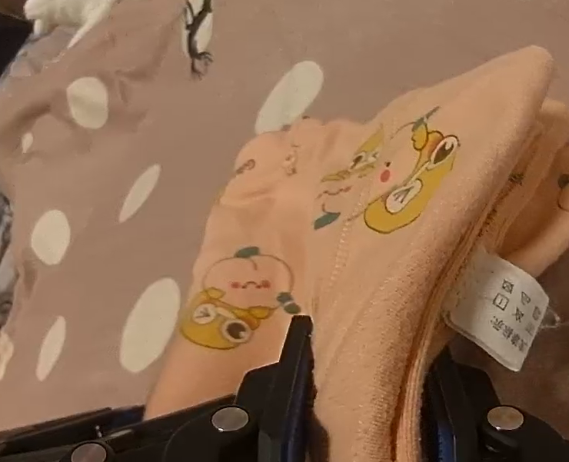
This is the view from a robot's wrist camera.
Q: How far is the spot at (158, 50) from me, looking through this camera? Answer in mm.
A: 488
Q: From the camera's point of view, which is nearer: the spot at (193, 211) or the white care label at (509, 308)?
A: white care label at (509, 308)
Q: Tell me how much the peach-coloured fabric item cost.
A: Can't tell from the photo
Q: Find the depth of the spot at (258, 132). Answer in mm.
A: 347
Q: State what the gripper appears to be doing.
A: Gripping or lifting a piece of fabric
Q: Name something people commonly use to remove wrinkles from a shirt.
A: An iron
Q: How far back from the lens is the spot at (41, 89)? Answer in mm.
A: 567
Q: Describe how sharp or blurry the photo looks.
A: Slightly soft and grainy
